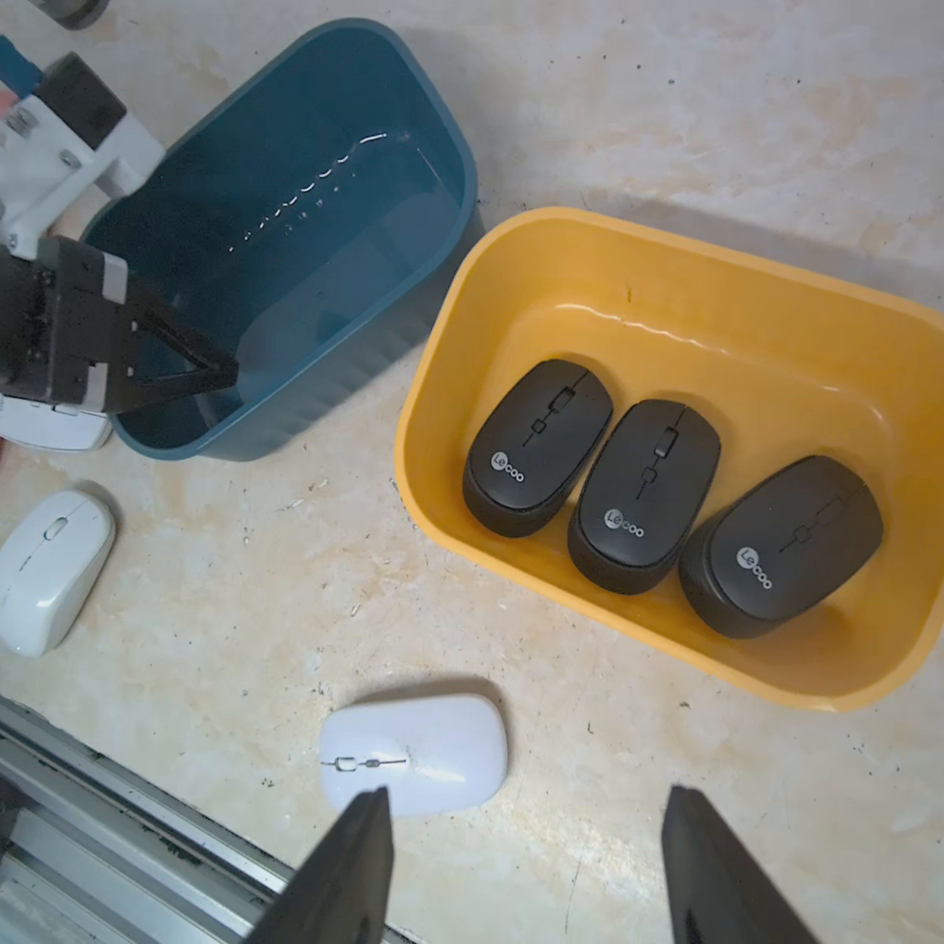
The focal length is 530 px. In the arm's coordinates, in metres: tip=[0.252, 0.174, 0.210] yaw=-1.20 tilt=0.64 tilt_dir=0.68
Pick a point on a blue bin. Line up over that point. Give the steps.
Blue bin: at (303, 227)
Where the gripper would land: (616, 646)
Offset right in the picture: about -0.203 m
Offset up in the picture: about 0.247 m
Picture right, in the arm's axes = (cos(yaw), sin(yaw)) = (cos(-1.20), sin(-1.20)) = (0.362, -0.932)
Picture up, in the arm's axes = (-sin(yaw), cos(yaw)) = (0.932, 0.362)
Move = offset right * picture right + offset up * picture up = -0.203 * (0.362, -0.932) + 0.247 * (0.932, 0.362) = (0.157, 0.279) m
Goal = tip + move = (0.252, 0.174) + (0.157, 0.279) = (0.409, 0.453) m
Length of the move = sqrt(0.157^2 + 0.279^2) = 0.320 m
Lined up already (within 0.02 m)? 0.320 >= 0.02, so no
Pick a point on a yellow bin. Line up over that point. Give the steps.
Yellow bin: at (817, 365)
Where the gripper would land: (616, 646)
Offset right in the picture: about 0.105 m
Offset up in the picture: about 0.135 m
Picture right, in the arm's axes = (cos(yaw), sin(yaw)) = (cos(-1.20), sin(-1.20)) = (0.362, -0.932)
Picture up, in the arm's axes = (-sin(yaw), cos(yaw)) = (0.932, 0.362)
Move = offset right * picture right + offset up * picture up = 0.105 * (0.362, -0.932) + 0.135 * (0.932, 0.362) = (0.164, -0.049) m
Goal = tip + move = (0.252, 0.174) + (0.164, -0.049) = (0.416, 0.125) m
Length of the move = sqrt(0.164^2 + (-0.049)^2) = 0.171 m
Lined up already (within 0.02 m)? 0.171 >= 0.02, so no
